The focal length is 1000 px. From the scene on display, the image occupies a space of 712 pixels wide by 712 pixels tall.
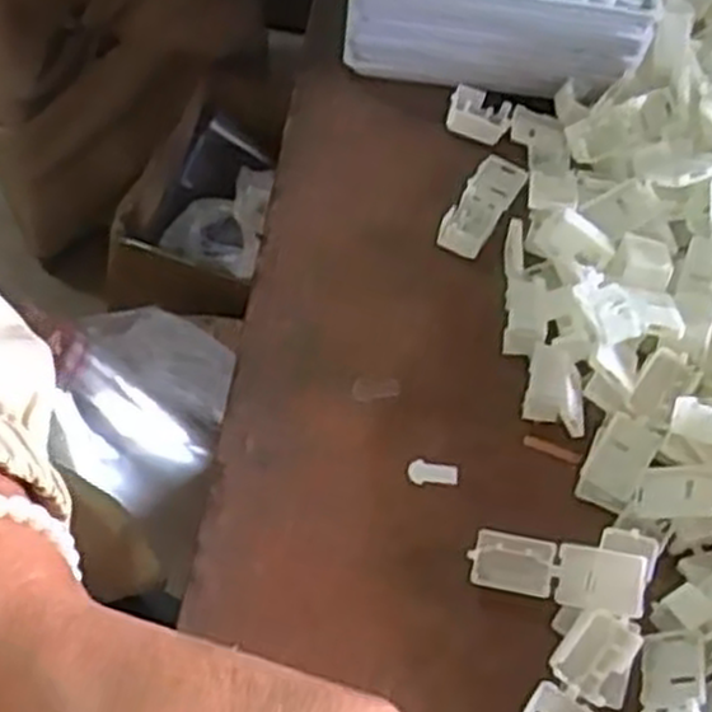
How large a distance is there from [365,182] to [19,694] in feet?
0.920

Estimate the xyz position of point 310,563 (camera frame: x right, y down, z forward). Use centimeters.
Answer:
(-1.5, 6.9, 32.5)

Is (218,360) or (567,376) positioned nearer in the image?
(567,376)

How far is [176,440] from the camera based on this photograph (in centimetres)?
89.0

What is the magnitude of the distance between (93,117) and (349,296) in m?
0.772

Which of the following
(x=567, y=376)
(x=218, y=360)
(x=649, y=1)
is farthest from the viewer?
(x=218, y=360)

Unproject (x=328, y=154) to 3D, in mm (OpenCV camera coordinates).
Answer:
(-12, -87, 442)

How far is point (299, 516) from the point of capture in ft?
1.106

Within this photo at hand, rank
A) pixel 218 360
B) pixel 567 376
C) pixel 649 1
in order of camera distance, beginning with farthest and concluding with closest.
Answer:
1. pixel 218 360
2. pixel 649 1
3. pixel 567 376

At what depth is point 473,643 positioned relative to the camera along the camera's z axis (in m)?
0.316

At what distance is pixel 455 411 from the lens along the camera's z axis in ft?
1.218

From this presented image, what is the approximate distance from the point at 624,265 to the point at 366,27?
0.539 ft

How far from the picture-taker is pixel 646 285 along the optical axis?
1.204 feet

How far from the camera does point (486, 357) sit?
0.386 meters

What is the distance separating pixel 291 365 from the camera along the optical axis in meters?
0.371

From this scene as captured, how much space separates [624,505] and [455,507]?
59 mm

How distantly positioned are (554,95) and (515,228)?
0.088 m

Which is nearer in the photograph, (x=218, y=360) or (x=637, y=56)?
(x=637, y=56)

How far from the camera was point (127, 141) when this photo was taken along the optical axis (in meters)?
1.064

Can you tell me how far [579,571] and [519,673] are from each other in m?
0.037

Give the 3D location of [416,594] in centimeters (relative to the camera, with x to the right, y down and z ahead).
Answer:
(2.0, 7.8, 32.4)

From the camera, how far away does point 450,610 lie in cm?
32.2
